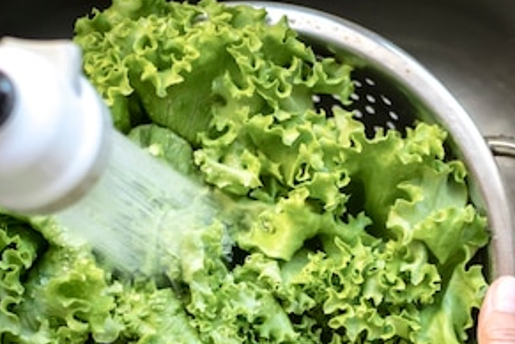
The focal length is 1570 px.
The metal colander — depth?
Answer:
0.716 metres
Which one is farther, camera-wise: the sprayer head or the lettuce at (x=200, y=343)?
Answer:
the lettuce
